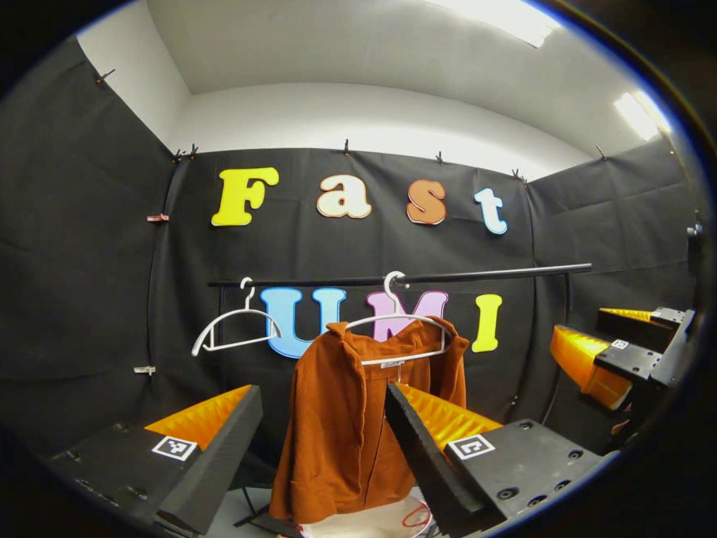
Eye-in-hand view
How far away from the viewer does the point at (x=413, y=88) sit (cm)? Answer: The camera is 182.8cm from the point at (x=413, y=88).
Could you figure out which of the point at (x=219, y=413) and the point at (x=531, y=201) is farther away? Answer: the point at (x=531, y=201)
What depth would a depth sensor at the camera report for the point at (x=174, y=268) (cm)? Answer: It's roughly 89.9cm from the lens.
